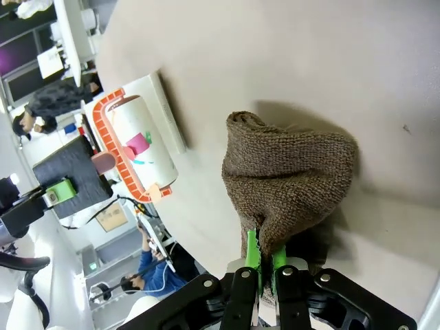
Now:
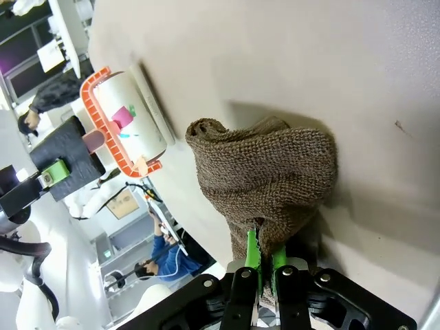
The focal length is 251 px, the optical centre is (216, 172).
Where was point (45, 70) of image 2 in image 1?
[44, 76]
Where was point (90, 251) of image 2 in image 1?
[76, 262]
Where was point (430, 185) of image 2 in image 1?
[432, 179]
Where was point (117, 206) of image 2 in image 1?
[106, 219]
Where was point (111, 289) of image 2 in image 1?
[96, 301]
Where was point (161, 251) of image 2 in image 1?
[148, 267]
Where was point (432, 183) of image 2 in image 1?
[434, 177]
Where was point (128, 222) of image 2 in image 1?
[115, 235]
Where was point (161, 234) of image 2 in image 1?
[149, 249]
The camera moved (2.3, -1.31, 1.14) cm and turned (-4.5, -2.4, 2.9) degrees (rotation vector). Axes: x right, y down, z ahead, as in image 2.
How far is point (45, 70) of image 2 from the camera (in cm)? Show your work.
Same point in image 1: (44, 76)
Lens distortion: too large to triangulate
Depth ≈ 326.7 cm
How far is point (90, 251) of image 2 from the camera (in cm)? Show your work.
Same point in image 1: (76, 262)
Lens distortion: too large to triangulate
Depth ≈ 476.4 cm
